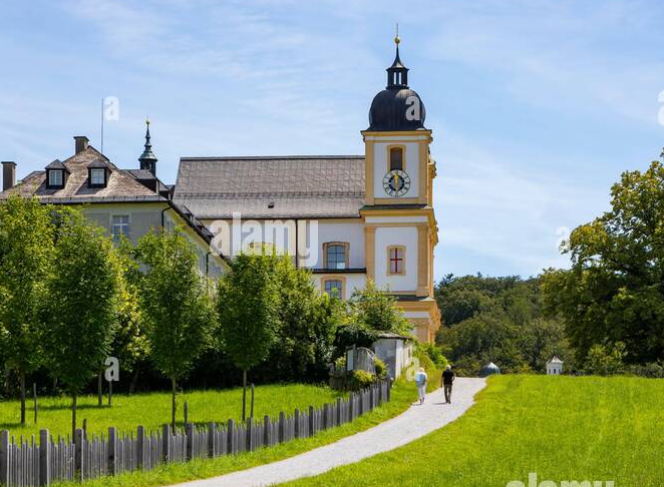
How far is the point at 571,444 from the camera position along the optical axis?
91.6ft

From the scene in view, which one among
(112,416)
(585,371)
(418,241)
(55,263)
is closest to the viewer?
(55,263)

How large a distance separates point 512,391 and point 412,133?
107ft

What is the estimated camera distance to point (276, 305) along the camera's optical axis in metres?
34.3

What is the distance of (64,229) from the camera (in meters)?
37.9

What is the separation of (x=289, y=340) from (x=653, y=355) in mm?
19391

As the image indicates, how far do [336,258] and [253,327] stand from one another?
151 ft

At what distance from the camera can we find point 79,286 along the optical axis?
27684mm

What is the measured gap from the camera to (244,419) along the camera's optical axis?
30.1 m

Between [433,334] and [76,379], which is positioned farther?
[433,334]

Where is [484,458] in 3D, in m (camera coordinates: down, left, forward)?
(4.76, -3.37, 24.01)

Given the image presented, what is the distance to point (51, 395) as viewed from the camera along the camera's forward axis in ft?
145

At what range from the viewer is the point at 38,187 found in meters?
60.3

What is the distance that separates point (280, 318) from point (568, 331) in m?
18.5

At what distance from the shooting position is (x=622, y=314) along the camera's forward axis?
53014 mm

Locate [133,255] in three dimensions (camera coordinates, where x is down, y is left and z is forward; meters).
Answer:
(0.56, 9.61, 52.11)

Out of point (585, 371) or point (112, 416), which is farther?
point (585, 371)

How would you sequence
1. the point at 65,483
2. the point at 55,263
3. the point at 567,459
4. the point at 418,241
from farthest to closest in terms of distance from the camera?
1. the point at 418,241
2. the point at 55,263
3. the point at 567,459
4. the point at 65,483

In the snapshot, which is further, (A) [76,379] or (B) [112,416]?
(B) [112,416]

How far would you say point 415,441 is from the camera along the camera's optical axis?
1079 inches

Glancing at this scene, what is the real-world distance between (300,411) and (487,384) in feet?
65.3

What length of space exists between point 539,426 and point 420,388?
7.60m

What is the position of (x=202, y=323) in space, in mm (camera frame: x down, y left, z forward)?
(2307, 3758, 31117)
